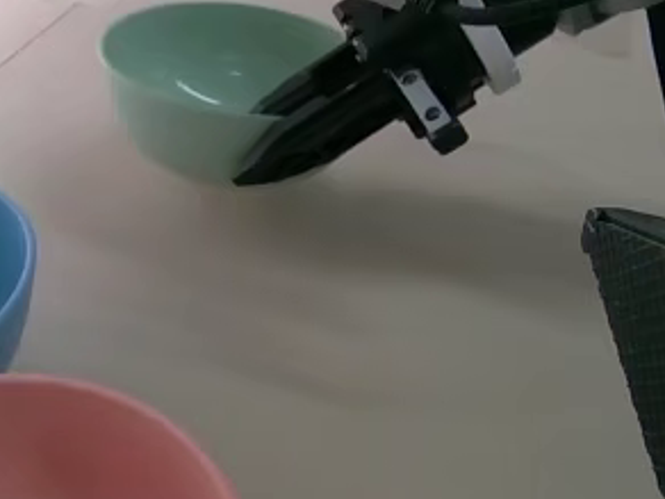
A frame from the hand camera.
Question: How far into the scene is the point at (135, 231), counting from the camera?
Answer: 15.6 inches

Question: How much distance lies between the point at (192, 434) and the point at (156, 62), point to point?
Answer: 8.1 inches

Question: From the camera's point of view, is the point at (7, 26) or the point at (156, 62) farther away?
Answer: the point at (7, 26)

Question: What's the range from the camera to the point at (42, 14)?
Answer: 23.9 inches

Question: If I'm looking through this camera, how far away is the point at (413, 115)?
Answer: 13.5 inches

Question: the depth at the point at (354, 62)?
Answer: 13.9 inches

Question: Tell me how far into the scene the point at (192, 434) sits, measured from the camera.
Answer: 12.0 inches

